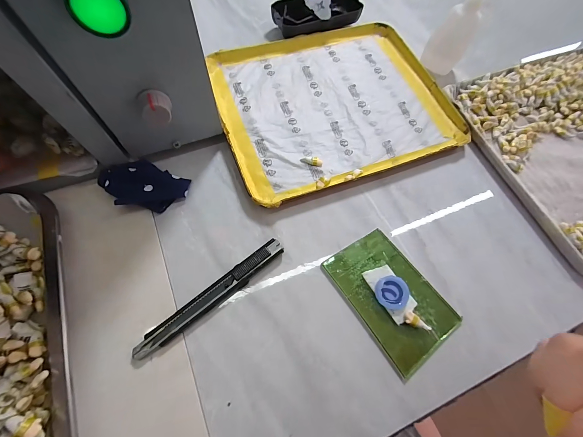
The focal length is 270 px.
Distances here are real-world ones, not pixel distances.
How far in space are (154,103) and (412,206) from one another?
9.43 inches

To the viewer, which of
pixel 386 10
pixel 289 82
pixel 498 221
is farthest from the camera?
pixel 386 10

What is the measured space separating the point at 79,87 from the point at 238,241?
155 millimetres

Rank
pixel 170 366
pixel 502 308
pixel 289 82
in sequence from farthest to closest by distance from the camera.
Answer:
pixel 289 82, pixel 502 308, pixel 170 366

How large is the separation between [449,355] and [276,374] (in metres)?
0.14

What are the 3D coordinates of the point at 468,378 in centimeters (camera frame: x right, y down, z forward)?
(13.6, 12.3, 20.5)

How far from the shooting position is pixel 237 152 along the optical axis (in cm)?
26.7

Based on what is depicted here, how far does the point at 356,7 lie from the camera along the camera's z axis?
0.33 meters

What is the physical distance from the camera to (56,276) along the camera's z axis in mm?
198

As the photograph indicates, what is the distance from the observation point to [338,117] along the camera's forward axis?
11.59 inches

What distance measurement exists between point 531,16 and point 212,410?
0.63 metres

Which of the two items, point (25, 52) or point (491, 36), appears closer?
point (25, 52)

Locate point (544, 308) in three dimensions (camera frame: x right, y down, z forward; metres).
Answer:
(0.219, 0.077, 0.230)

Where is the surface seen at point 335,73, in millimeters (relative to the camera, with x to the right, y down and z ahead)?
(52, -172, 316)

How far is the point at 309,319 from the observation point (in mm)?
218

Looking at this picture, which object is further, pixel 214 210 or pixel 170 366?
pixel 214 210

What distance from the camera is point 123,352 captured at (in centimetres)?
19.8

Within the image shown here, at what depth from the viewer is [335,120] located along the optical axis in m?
0.29

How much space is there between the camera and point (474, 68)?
1.099 feet

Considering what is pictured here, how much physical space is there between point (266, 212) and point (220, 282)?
0.07 metres

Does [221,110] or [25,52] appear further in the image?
[221,110]

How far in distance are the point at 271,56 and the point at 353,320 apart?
0.31 metres

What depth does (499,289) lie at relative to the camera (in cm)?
23.5
